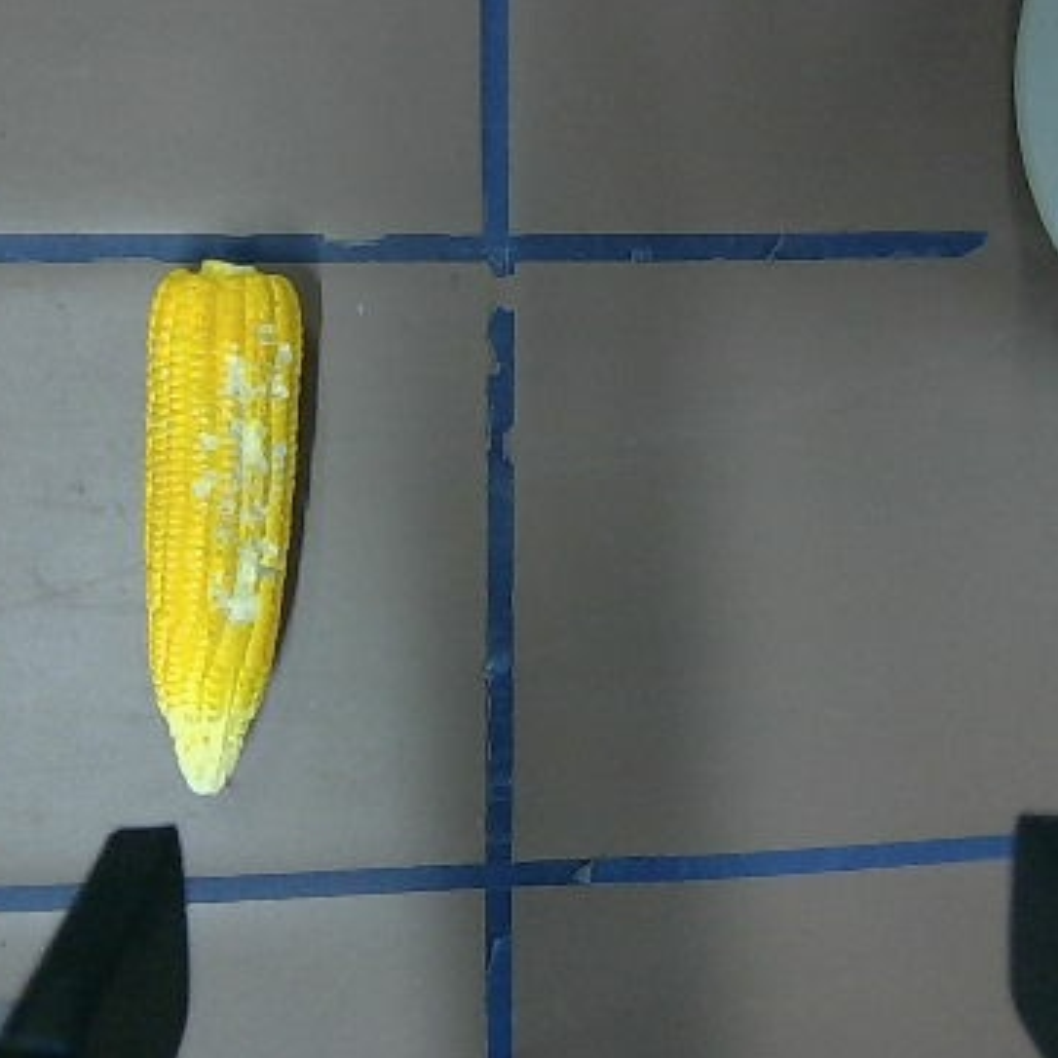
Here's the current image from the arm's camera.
> Can the hand, opened 7 cm, get around the corn? Yes or no?
yes
> Length of the corn (longest side)? (Unit: cm) Roughly is fine.
I'd guess 19 cm.
